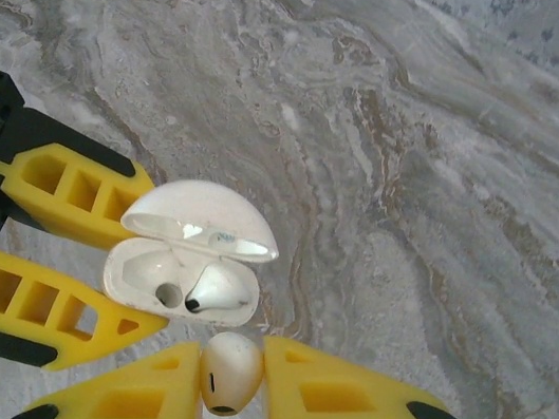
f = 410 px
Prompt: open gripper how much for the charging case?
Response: 1.6 inches

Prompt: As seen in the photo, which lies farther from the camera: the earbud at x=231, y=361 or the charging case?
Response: the charging case

